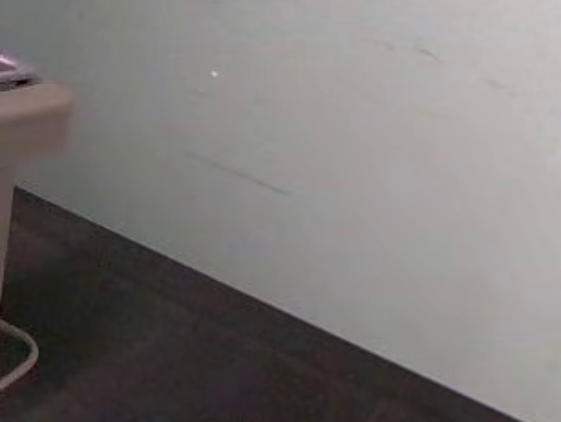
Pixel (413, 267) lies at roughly 0.719 m from the camera.
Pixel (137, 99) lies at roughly 0.782 m from the camera.
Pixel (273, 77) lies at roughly 0.720 m from the camera.
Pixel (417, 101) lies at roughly 0.674 m from the camera.
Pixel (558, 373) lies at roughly 0.690 m from the camera.
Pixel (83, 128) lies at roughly 0.817 m from the camera.
